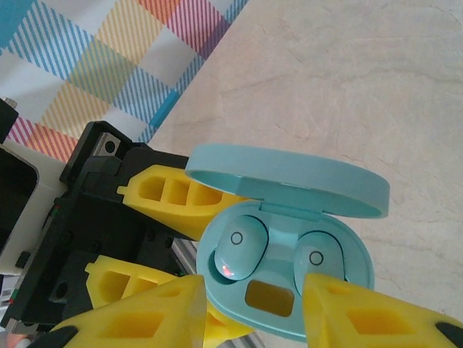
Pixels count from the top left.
If a scanner swept across the photo starting from its left edge, which would it reach first, the earbud located at <244, 241> or the lid?
the earbud
On a slide of this picture viewed from its printed side, which way from the earbud located at <244, 241> is the lid, right or left?
right
